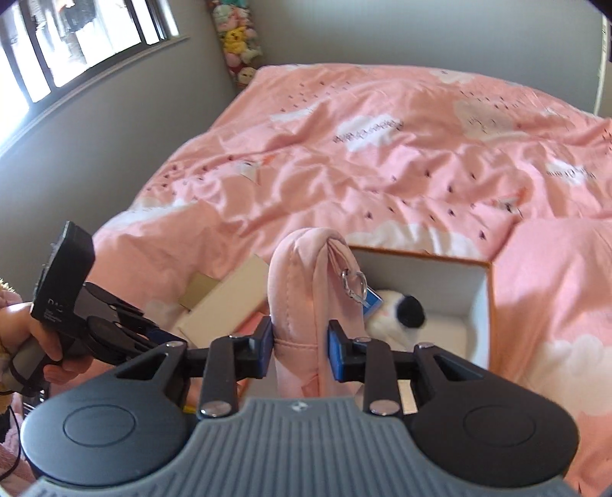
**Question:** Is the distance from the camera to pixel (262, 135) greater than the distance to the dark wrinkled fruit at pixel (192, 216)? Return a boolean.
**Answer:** I'd need a view that shows the dark wrinkled fruit, and this one doesn't.

**Question:** How much greater is the camera distance to pixel (269, 29) than to pixel (511, 240)? [cm] Answer in a sentence.
**Answer:** Along the optical axis, pixel (269, 29) is offset behind pixel (511, 240) by 117.3 centimetres.

**Question:** Is there a soft pink fabric pouch in view? Return a boolean.
**Answer:** True

